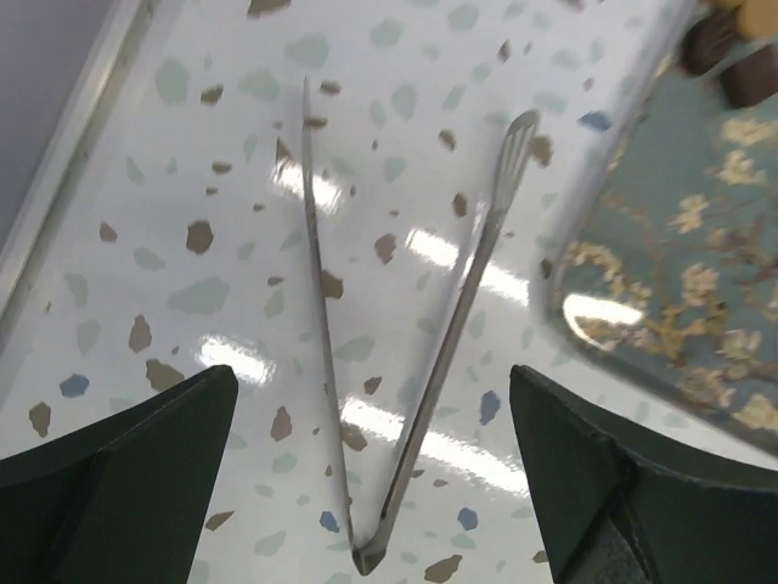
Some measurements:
**Question:** How close are the fingertips to the blossom-patterned teal tray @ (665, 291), distance-wise? Reply in plain English.
**Answer:** The gap between the jaw tips and the blossom-patterned teal tray is about 22.8 cm.

